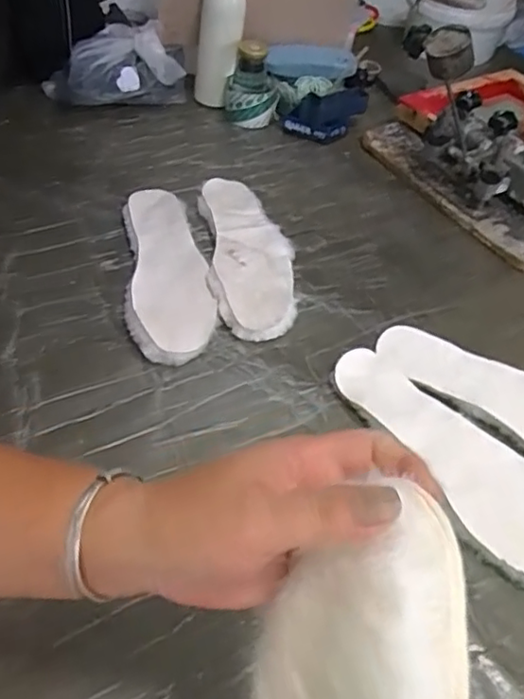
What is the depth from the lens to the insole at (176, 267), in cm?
68.6
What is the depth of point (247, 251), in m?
0.72
